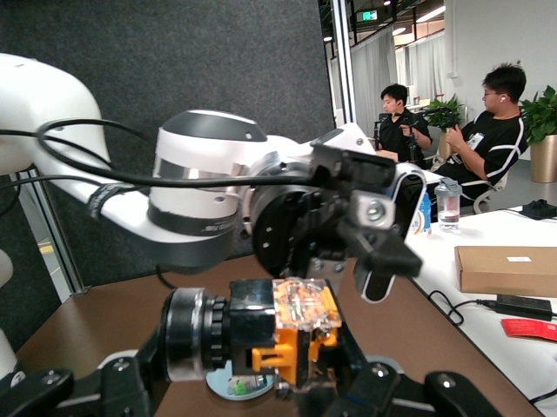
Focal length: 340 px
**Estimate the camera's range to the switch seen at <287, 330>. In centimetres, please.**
Approx. 12.0 cm

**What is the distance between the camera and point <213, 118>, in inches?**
Approx. 11.1 in

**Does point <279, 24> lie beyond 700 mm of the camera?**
Yes

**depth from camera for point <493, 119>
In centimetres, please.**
Approx. 246.2 cm

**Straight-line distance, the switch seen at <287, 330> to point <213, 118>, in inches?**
Approx. 8.3 in

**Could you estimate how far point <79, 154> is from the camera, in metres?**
Approx. 0.351 m

